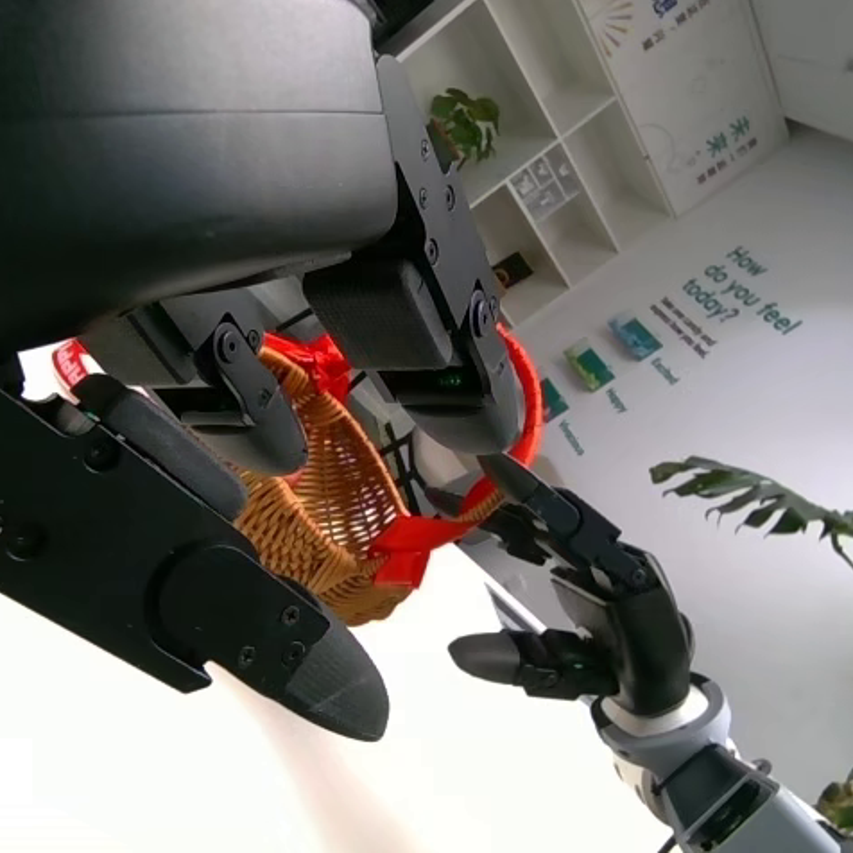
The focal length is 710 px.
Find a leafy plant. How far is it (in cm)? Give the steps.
Position in the image: (466, 119)
Edge pixels: (452, 88), (487, 157)
Span in pixels = √((487 - 452)² + (157 - 88)²) = 77 px
True span ≈ 38.7 cm
Depth = focal length · true span / span in pixels = 710 · 38.7 / 77 = 356.8 cm
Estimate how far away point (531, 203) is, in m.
3.85
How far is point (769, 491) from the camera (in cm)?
171.5
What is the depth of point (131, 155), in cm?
6.4
